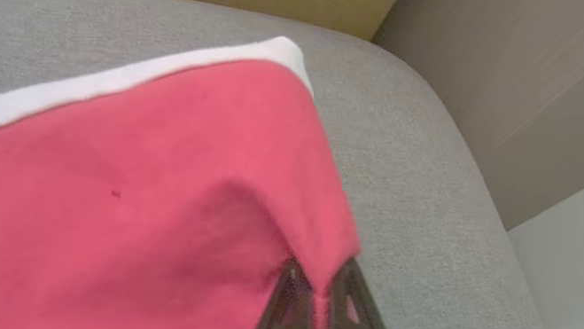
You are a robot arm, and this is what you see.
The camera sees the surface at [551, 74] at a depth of 32.5 cm.
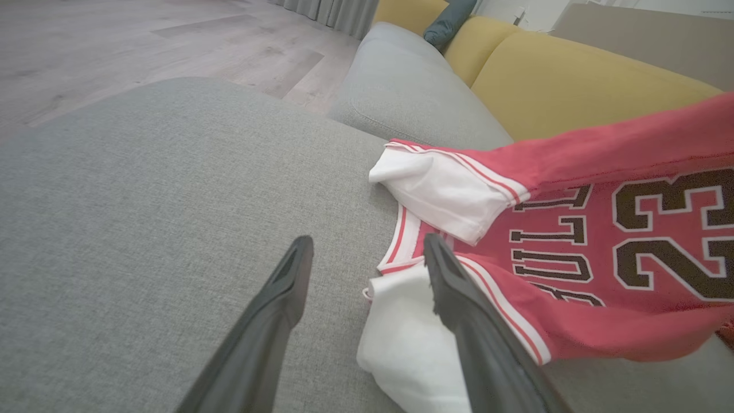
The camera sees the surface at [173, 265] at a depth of 16.7 cm.
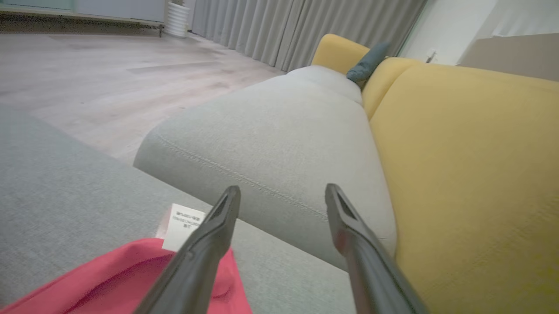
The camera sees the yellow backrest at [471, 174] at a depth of 34.7 cm.
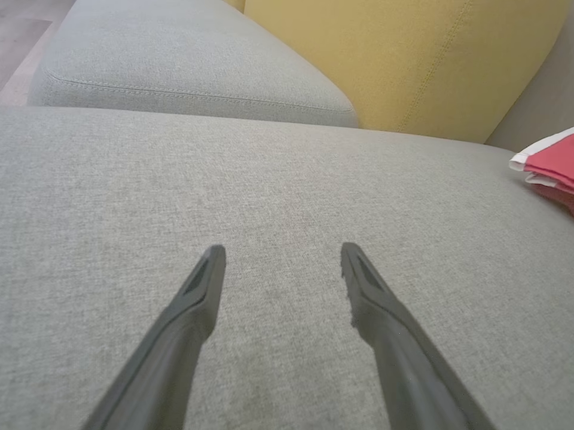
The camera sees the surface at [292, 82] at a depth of 54.0 cm.
